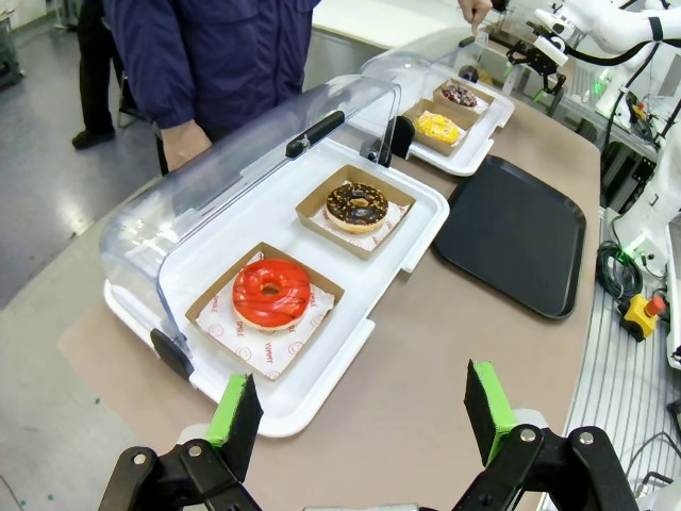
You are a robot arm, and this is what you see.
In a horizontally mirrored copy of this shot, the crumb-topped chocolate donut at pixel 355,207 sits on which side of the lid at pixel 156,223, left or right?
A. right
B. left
B
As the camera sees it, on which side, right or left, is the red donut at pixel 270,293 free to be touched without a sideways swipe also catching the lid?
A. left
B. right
B
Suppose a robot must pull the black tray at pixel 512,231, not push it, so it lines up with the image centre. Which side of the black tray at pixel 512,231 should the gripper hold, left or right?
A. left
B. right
A
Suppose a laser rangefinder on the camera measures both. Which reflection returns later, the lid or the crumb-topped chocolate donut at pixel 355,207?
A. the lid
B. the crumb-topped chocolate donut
B
